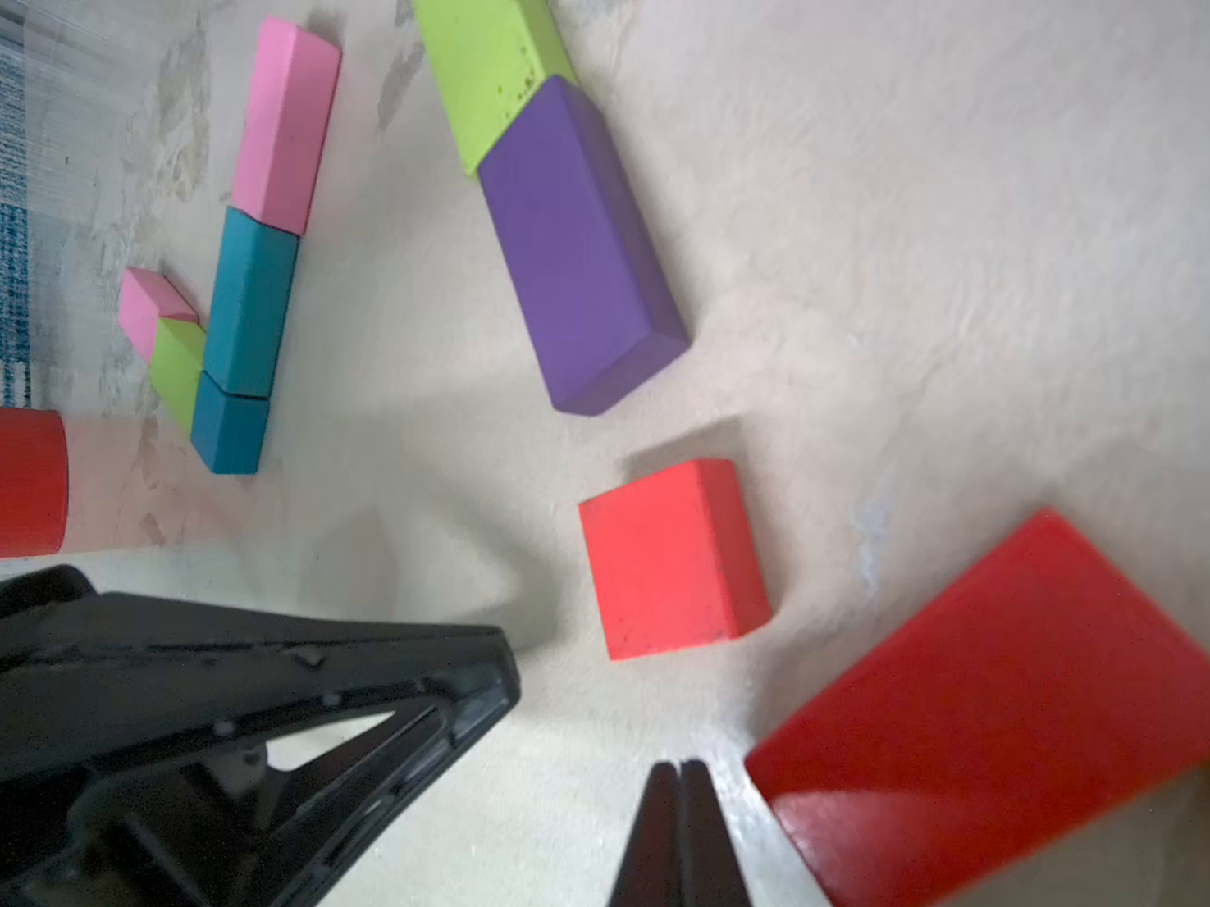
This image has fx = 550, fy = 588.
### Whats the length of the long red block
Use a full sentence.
The longest side of the long red block is approximately 0.060 meters.

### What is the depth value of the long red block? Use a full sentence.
The depth of the long red block is 0.073 meters.

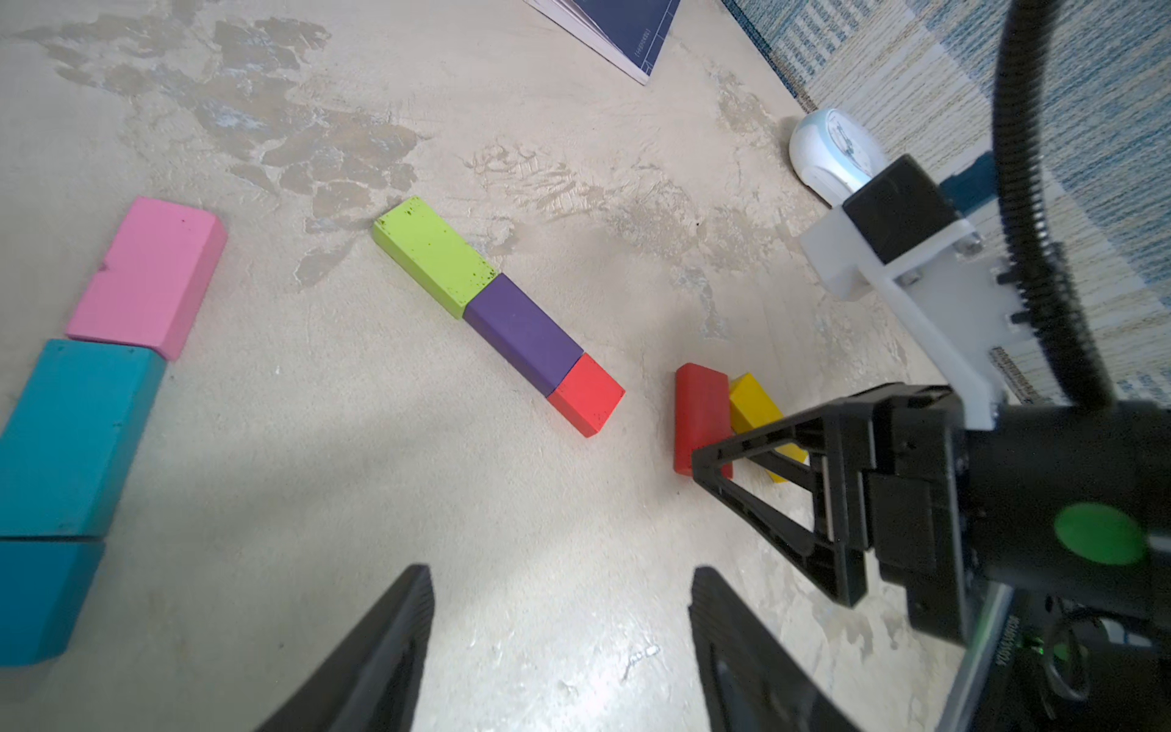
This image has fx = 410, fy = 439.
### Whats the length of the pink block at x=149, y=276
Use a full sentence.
The longest side of the pink block at x=149, y=276 is approximately 0.061 meters.

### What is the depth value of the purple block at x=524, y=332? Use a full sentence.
The depth of the purple block at x=524, y=332 is 0.217 meters.

